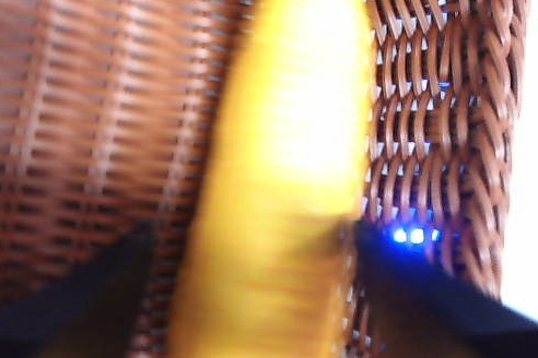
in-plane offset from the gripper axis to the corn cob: right 0.9 cm / up 0.6 cm
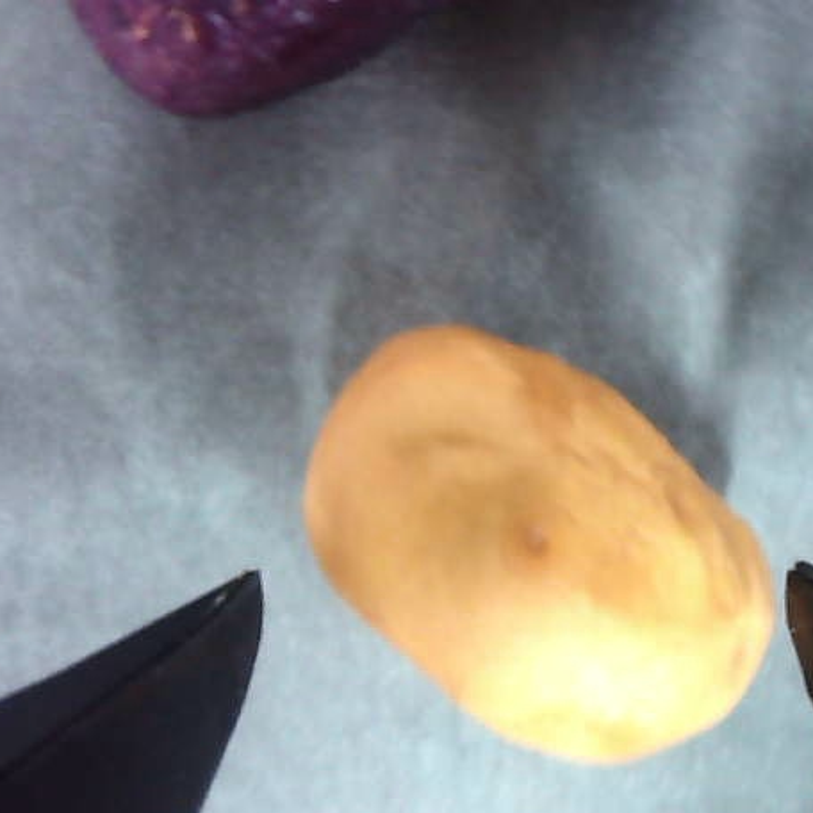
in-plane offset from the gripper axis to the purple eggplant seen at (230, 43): left 4.3 cm / up 8.3 cm
